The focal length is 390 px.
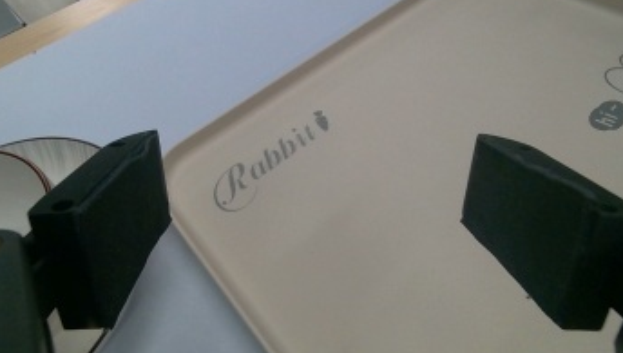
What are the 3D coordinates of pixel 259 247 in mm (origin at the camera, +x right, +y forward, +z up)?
(-31, 236, -42)

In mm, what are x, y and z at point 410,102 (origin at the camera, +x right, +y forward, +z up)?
(72, 292, 55)

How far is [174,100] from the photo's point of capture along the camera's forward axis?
1.030 ft

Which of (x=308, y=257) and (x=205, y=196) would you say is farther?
(x=205, y=196)

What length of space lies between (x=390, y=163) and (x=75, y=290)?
0.709ft

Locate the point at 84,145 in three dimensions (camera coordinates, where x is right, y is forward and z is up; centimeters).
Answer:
(-15.1, 25.1, 2.0)

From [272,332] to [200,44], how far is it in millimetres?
263

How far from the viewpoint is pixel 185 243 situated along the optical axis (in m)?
0.242

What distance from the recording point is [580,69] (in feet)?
0.977

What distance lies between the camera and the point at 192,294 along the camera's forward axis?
0.224 meters

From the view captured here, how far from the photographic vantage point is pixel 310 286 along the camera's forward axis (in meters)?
0.221

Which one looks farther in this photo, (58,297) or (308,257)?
(308,257)

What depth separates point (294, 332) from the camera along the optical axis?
0.208 m

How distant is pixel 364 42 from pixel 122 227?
0.959 ft

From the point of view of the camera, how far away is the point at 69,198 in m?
0.071

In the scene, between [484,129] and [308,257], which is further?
[484,129]

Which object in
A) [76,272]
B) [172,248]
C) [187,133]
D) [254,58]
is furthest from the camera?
[254,58]

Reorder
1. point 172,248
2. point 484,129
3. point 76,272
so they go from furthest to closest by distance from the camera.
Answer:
point 484,129 > point 172,248 > point 76,272

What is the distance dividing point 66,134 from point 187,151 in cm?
11.1

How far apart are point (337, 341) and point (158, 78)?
0.256m

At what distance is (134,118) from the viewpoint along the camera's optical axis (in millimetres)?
305

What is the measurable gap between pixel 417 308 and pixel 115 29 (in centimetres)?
37.0

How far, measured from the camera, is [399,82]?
0.304 m
